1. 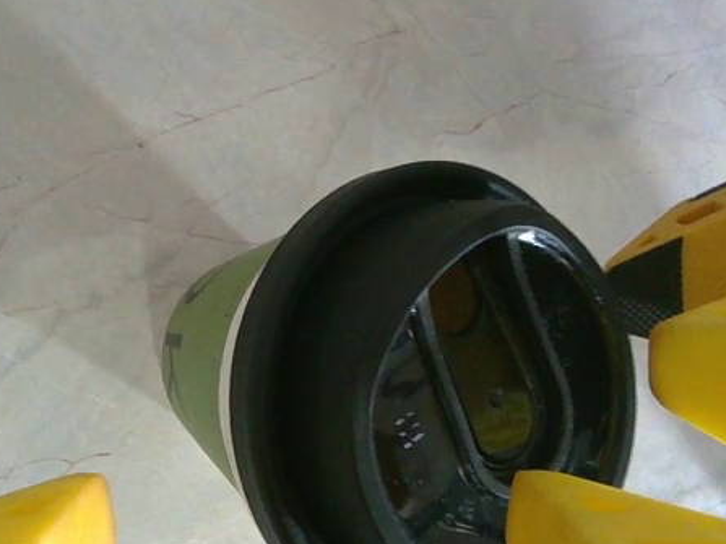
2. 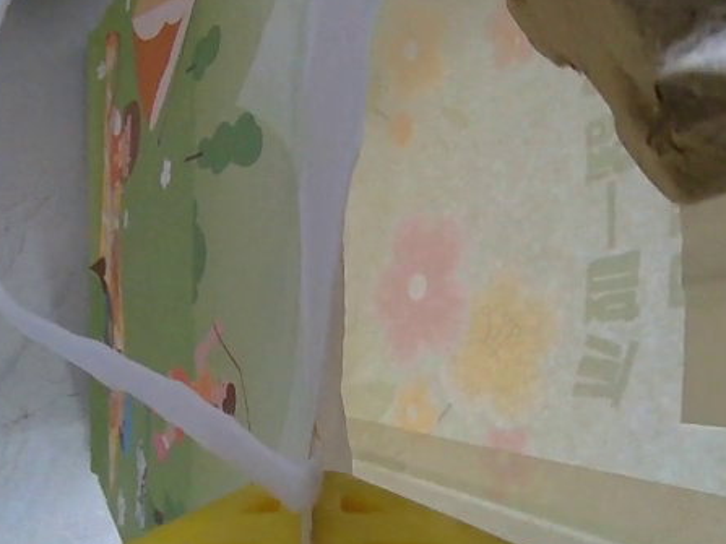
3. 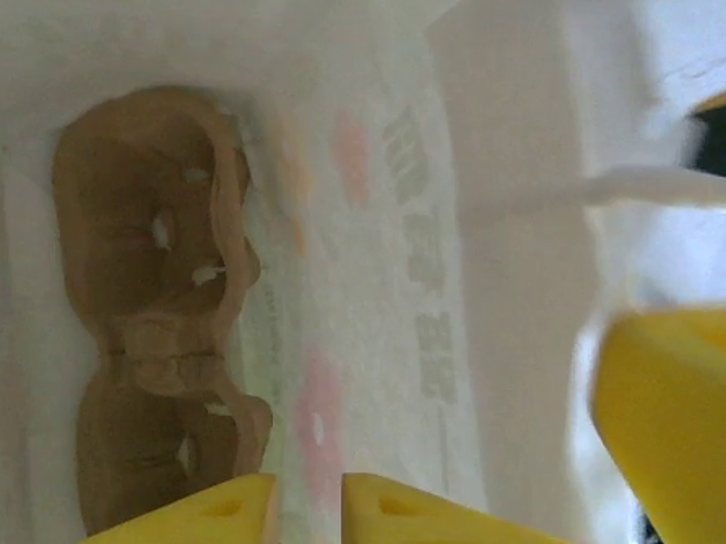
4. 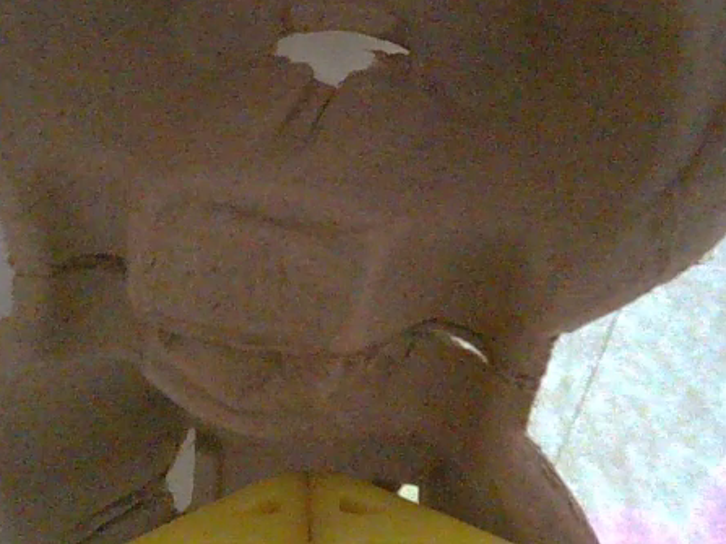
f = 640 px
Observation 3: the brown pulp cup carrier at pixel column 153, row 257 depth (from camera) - 298 millimeters
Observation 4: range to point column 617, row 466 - 179 millimeters
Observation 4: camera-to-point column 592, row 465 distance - 176 millimeters
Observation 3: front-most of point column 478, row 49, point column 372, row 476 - point column 372, row 476
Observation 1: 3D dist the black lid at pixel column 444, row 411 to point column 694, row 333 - 43 millimeters
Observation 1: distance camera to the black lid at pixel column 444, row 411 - 107 millimeters
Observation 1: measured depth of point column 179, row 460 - 207 millimeters
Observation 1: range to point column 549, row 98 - 305 millimeters
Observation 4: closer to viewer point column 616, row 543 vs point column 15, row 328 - point column 15, row 328
